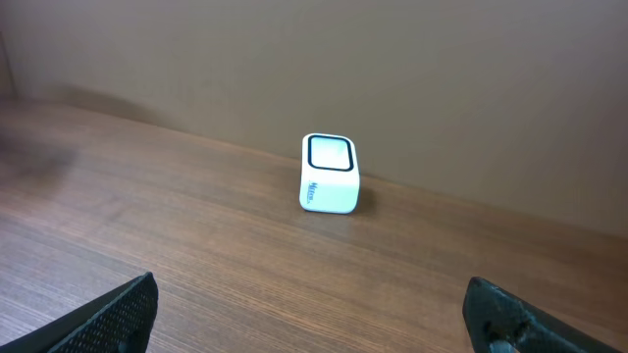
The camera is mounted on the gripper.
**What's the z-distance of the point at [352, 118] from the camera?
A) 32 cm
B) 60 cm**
B) 60 cm

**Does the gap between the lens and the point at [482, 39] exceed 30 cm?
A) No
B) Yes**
B) Yes

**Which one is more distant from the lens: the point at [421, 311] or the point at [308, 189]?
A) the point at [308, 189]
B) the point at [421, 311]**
A) the point at [308, 189]

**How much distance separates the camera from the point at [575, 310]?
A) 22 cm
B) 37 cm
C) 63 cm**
B) 37 cm

